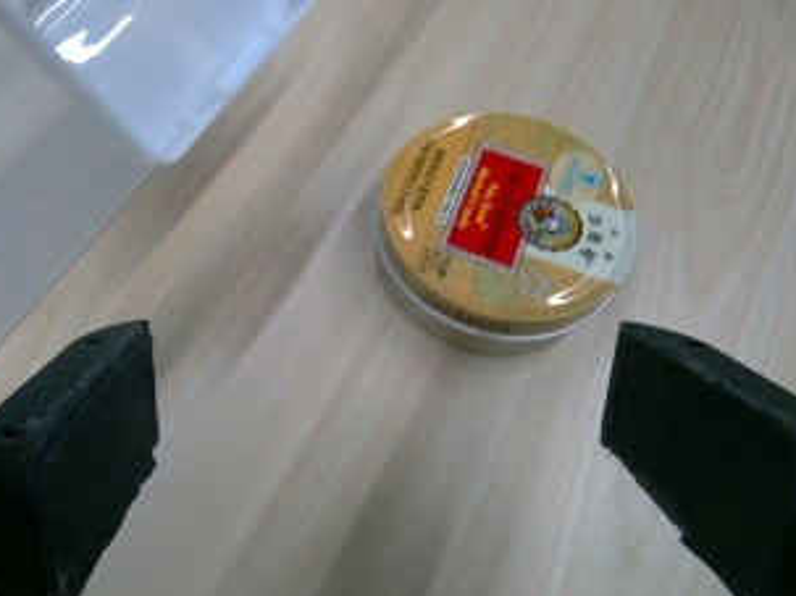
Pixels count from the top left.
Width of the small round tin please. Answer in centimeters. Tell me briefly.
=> Something like 6.8 centimetres.
